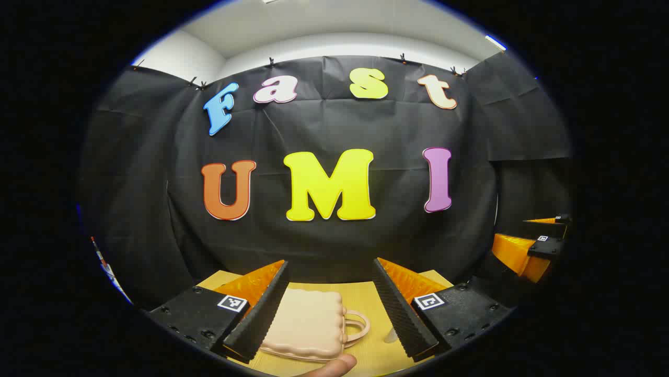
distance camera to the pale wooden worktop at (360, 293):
52.5 centimetres
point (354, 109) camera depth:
60.5 centimetres
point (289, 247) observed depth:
59.1 centimetres
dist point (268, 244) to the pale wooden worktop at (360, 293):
42.8 centimetres
